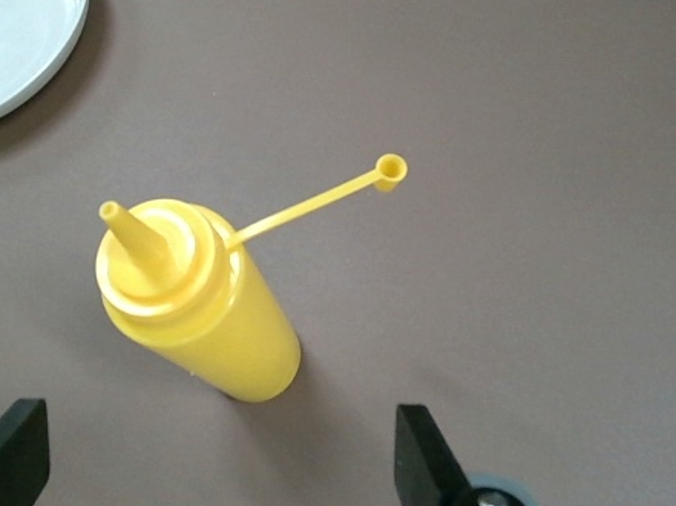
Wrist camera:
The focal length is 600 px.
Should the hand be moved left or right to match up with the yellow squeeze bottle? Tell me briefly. Left, that's it.
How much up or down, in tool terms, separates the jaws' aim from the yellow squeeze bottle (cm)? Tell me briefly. 3.3 centimetres up in the wrist view.
